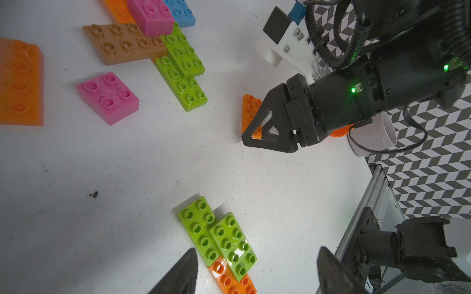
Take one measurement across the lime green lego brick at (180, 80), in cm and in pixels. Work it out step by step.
Real size: about 2.6 cm
Edges: (170, 88), (187, 76)
Apparent size = sqrt((187 - 170)^2 + (88 - 76)^2) = 21 px
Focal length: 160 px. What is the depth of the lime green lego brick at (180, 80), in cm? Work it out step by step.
Distance from the camera = focal length * real size / apparent size = 160 * 2.6 / 21 = 19.8 cm
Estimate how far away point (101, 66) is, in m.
0.167
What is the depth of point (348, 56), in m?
0.134
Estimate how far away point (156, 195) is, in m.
0.169
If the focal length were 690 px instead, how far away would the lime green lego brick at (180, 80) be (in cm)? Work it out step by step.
Distance from the camera = focal length * real size / apparent size = 690 * 2.6 / 21 = 85.4 cm
